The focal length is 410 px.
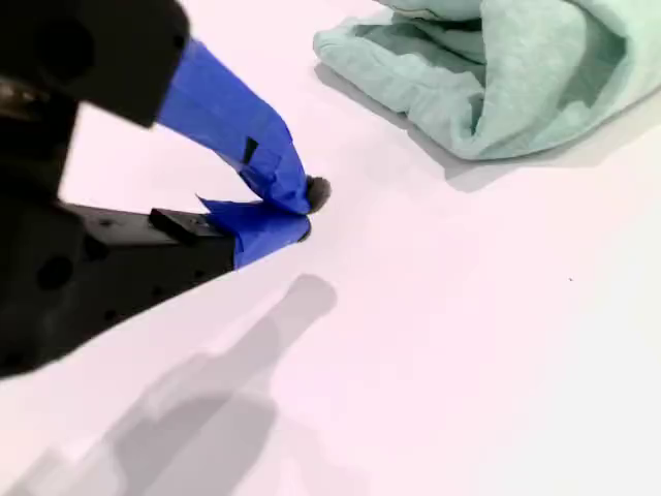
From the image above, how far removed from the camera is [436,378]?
10.7cm

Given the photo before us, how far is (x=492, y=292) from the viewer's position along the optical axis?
114 mm

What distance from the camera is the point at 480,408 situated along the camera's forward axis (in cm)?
9.8

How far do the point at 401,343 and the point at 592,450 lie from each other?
50 mm

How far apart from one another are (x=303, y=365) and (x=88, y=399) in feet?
0.295

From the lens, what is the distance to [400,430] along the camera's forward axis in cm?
10.3

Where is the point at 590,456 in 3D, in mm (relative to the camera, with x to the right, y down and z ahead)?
(54, 43, 85)

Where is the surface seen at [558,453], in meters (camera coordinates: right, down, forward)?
(0.049, 0.043, 0.087)

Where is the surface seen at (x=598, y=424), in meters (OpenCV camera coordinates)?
(0.058, 0.037, 0.088)

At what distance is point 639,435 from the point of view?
8.5 centimetres

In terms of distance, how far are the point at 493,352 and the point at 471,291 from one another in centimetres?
1.9

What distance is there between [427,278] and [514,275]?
2.5cm

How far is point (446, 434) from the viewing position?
0.098 metres

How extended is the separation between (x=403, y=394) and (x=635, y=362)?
0.055 m

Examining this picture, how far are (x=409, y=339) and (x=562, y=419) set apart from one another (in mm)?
41

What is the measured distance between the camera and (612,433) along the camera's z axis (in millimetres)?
86

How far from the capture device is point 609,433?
8.6 centimetres

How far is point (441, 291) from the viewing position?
0.121 metres
